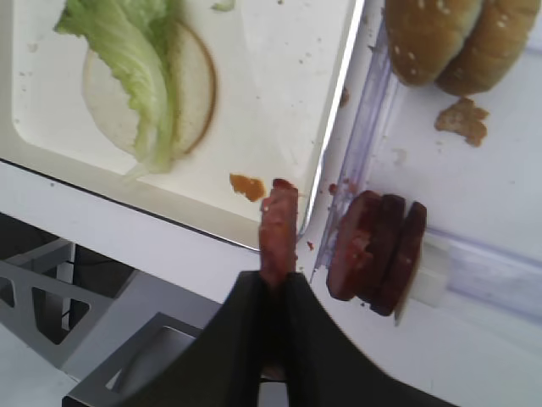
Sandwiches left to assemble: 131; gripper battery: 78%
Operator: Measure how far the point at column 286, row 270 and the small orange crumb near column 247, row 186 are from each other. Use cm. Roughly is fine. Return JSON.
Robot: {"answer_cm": 16}
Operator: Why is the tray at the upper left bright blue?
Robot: The tray at the upper left isn't blue; it is white or cream.
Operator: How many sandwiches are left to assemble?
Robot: 131 sandwiches
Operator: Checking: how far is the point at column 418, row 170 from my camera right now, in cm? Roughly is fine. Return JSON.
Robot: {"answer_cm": 24}
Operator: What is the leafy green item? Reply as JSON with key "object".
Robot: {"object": "lettuce"}
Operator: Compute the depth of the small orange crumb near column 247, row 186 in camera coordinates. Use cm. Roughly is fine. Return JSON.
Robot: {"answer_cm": 27}
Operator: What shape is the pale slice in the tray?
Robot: Round and flat
